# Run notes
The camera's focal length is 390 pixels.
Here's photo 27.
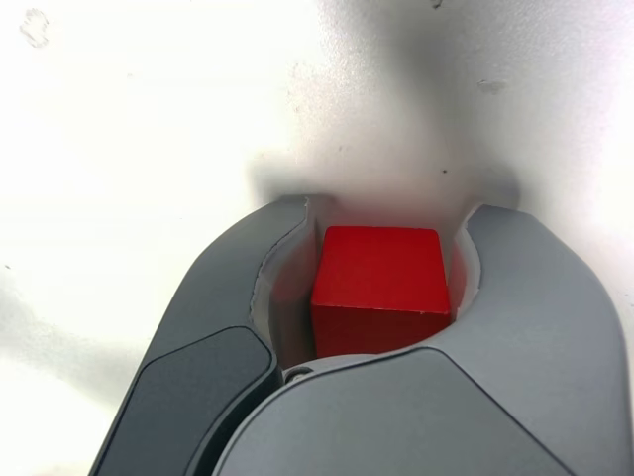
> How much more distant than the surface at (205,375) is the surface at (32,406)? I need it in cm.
21.6cm
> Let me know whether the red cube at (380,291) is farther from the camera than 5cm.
yes
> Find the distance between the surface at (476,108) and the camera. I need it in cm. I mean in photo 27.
11.0cm
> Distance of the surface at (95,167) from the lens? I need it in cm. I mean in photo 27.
14.4cm
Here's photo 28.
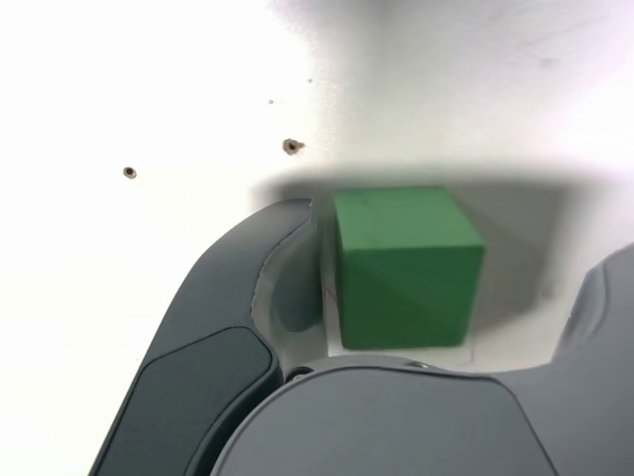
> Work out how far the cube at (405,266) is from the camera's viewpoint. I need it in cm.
11.1cm
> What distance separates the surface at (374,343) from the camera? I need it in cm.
12.5cm
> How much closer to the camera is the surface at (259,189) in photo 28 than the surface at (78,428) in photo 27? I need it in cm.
15.7cm
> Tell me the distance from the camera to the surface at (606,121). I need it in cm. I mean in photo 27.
10.7cm
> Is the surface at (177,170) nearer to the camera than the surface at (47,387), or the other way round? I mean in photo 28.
the surface at (177,170)
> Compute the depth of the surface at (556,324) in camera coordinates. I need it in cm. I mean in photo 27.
6.4cm
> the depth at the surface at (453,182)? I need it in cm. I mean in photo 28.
13.9cm
